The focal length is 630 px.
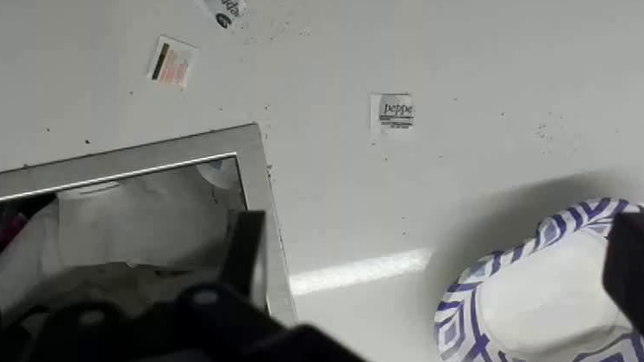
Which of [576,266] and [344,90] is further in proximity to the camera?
[576,266]

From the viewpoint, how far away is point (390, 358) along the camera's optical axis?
48.5 cm

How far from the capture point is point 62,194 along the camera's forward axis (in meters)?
0.61

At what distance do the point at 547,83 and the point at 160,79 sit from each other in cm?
27.7

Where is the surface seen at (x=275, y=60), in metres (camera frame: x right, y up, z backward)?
(-0.033, 0.084, -0.441)

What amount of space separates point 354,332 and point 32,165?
0.855 feet

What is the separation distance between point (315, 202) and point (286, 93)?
0.268 feet

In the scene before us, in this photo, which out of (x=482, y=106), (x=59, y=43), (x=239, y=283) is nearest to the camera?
(x=239, y=283)

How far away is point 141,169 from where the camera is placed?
41.5 cm

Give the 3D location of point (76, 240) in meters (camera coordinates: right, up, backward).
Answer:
(-0.236, -0.058, -0.607)

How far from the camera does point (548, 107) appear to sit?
1.518 ft

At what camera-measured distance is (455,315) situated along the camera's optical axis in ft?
1.51

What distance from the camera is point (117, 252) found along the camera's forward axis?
23.26 inches

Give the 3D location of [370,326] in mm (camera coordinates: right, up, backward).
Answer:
(36, -109, -479)

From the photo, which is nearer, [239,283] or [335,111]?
[239,283]

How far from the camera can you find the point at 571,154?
0.47 m

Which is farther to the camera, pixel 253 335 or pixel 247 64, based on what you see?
pixel 247 64

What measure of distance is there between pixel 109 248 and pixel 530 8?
0.42 metres

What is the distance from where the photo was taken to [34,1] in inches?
16.57

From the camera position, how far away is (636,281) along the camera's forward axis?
0.478 feet

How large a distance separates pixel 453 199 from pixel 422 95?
8.1cm

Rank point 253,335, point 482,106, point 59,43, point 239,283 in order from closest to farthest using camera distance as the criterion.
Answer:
point 253,335
point 239,283
point 59,43
point 482,106
